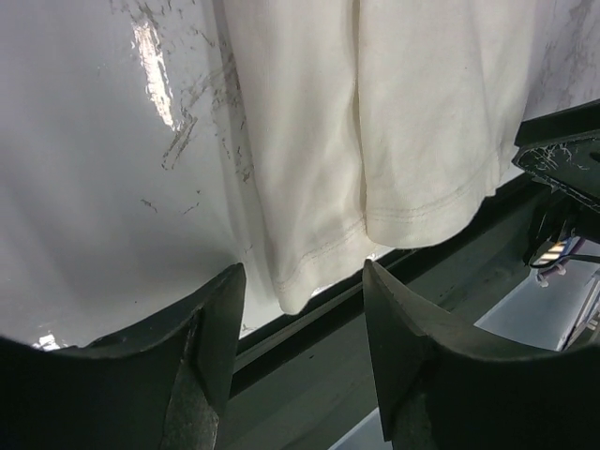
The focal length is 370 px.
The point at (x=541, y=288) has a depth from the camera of 46.6 centimeters.
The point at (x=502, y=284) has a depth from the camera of 36.0 centimeters.
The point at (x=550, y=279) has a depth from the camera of 48.2 centimeters.
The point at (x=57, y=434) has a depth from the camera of 4.3 centimeters.
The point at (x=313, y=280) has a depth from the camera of 16.4 centimeters.
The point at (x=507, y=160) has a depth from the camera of 25.0 centimeters.
